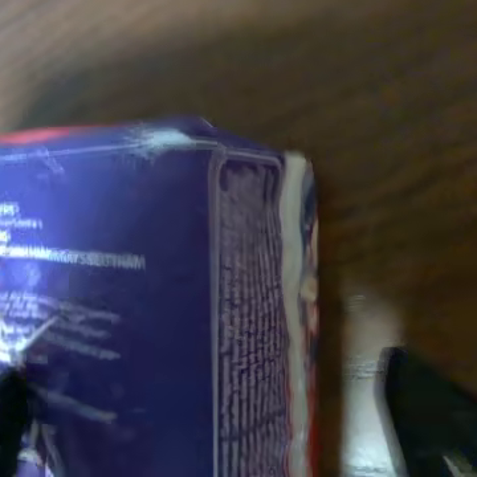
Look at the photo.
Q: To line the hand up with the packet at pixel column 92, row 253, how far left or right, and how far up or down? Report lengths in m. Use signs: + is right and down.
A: -0.019, -0.035
